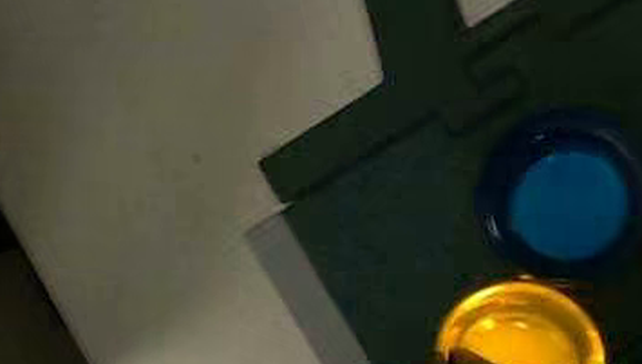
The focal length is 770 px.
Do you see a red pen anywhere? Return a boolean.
false
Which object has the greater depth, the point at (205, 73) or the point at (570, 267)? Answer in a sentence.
I'd go with the point at (205, 73).
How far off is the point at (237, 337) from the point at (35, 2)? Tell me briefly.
approx 12.6 cm
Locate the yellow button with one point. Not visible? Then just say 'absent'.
(525, 343)
